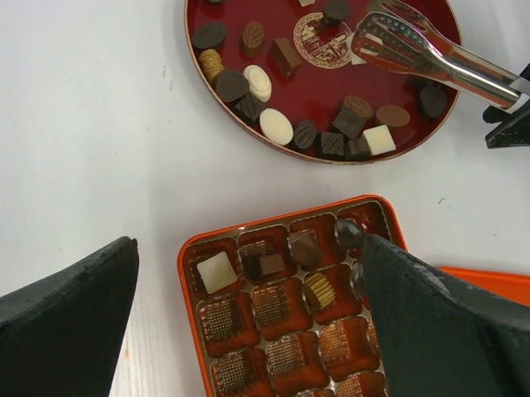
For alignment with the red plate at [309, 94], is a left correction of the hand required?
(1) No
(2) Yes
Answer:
1
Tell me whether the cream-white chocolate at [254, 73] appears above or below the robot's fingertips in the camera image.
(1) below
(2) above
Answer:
2
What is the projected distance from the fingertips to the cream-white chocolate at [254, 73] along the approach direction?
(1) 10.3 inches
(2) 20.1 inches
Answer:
1
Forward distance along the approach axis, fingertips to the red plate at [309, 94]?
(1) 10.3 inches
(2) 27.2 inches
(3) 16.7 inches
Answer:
1
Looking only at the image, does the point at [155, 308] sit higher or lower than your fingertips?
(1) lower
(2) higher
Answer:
1
